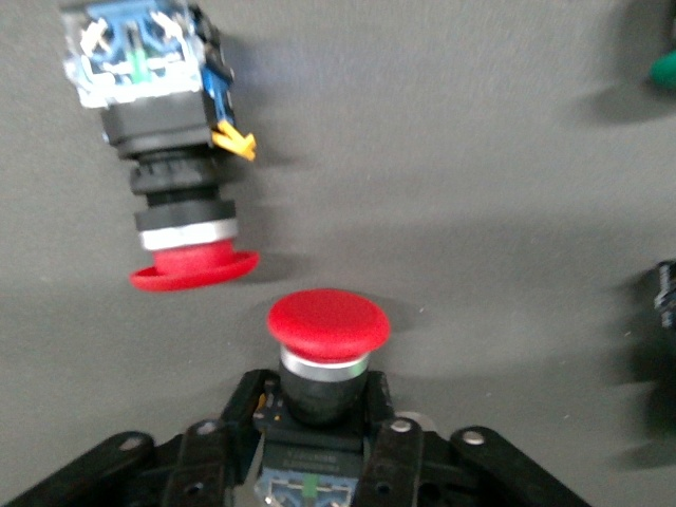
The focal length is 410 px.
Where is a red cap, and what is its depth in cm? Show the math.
Location: (322, 324)
Edges: (268, 325), (389, 325)
Size in pixels = 389 - 268 = 121 px
Real size ≈ 3.8 cm
Distance = focal length × real size / size in pixels = 410 × 3.8 / 121 = 12.9 cm
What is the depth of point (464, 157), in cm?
13.8
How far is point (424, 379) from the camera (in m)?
0.158
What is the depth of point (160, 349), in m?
0.158
